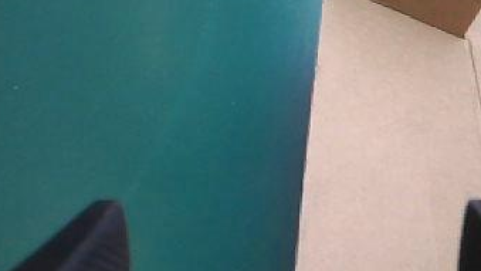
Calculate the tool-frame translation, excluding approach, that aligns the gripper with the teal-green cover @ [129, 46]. left by 4.3in, down by 3.3in
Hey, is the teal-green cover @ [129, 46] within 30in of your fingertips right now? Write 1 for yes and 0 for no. 1
